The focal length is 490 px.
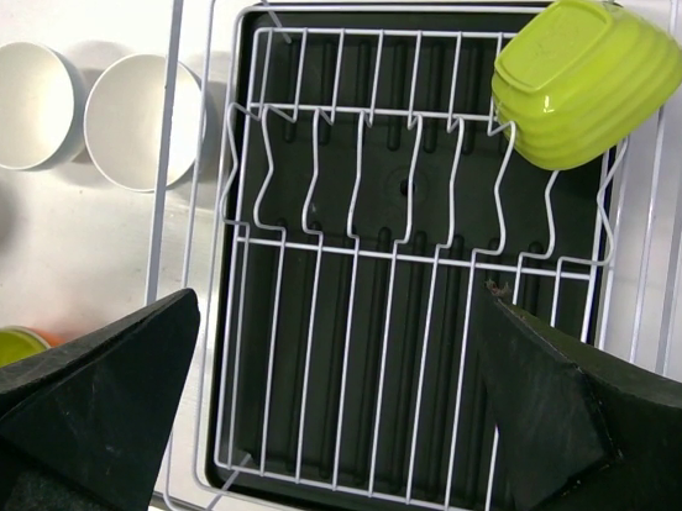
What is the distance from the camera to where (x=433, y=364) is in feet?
1.215

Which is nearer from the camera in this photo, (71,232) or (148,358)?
(148,358)

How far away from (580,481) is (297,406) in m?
0.335

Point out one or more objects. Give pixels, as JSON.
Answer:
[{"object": "white wire dish rack", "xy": [441, 251]}]

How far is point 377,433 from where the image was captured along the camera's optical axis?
38.2 centimetres

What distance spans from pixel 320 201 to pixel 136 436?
298 mm

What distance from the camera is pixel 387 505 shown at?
1.270 feet

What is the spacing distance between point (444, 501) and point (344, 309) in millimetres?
168

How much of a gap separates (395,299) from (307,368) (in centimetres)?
9.0

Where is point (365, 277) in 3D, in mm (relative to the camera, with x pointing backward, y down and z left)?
(-377, 17, -19)

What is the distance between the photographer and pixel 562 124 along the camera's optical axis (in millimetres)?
265

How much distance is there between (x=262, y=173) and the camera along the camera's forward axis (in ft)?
1.313

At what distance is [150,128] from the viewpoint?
0.451 m

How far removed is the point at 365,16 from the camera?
0.375 metres

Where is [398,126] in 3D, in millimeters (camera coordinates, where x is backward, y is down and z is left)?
(-374, -100, -45)

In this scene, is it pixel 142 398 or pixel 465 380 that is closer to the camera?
pixel 142 398

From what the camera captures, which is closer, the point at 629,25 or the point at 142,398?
the point at 142,398

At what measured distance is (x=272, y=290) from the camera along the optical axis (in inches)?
15.56
